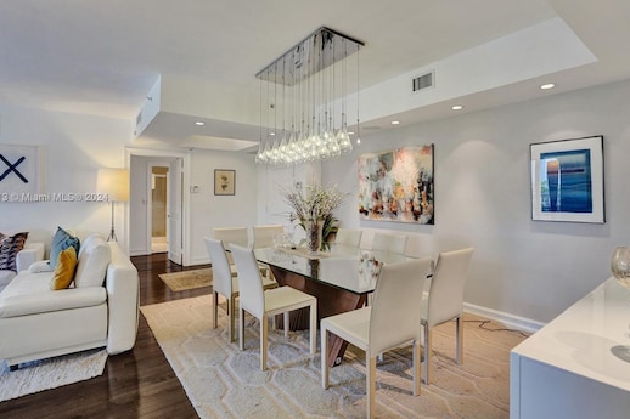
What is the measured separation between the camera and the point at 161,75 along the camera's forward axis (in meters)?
3.63

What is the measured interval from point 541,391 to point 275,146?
333 centimetres

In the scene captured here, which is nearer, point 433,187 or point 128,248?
point 433,187

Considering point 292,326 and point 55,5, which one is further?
point 292,326

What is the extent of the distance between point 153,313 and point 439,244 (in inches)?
133

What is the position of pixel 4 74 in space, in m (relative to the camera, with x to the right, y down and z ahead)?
(-3.31, -1.46, 3.82)

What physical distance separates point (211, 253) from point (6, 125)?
4139 mm

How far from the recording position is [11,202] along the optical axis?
5079 millimetres

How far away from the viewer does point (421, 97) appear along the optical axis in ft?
10.9

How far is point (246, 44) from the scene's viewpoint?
9.42 feet

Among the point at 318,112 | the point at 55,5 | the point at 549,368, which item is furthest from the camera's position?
the point at 318,112

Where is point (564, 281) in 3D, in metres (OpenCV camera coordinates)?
(2.30, 0.65, 2.89)

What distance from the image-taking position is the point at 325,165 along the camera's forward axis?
563cm

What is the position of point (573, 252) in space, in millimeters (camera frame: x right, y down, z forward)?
(2336, 382, 2833)

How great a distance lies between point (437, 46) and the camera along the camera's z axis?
2.81m

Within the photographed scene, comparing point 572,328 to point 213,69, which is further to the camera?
point 213,69

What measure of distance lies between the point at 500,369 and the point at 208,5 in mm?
3399

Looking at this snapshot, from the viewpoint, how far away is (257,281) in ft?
8.36

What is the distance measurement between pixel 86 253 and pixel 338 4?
2.98 meters

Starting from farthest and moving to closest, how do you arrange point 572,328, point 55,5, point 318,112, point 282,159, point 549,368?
1. point 318,112
2. point 282,159
3. point 55,5
4. point 572,328
5. point 549,368

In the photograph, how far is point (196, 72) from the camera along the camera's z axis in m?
3.53

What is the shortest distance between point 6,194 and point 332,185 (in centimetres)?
460

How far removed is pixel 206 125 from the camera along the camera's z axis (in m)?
4.24
